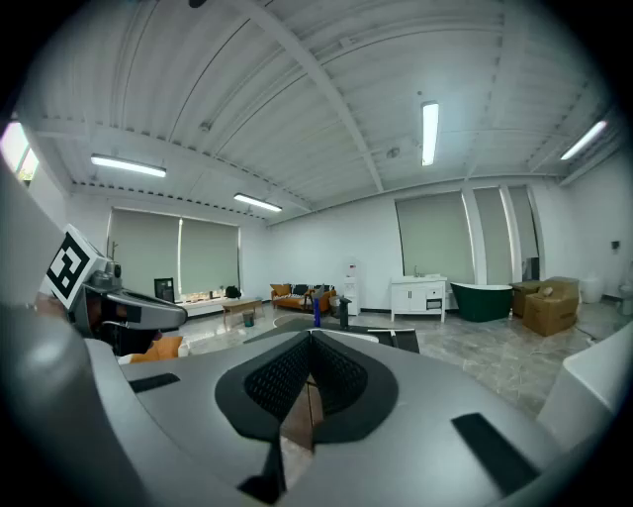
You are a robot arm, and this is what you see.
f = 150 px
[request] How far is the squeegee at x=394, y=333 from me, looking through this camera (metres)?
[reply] 0.608
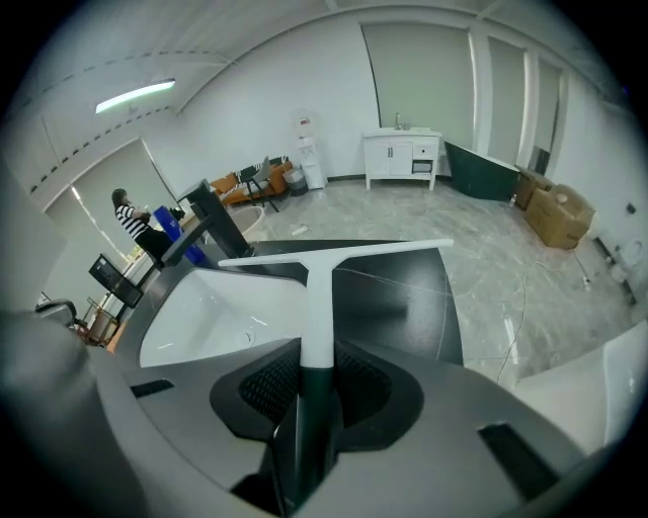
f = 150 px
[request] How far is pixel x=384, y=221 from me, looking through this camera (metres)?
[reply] 1.450
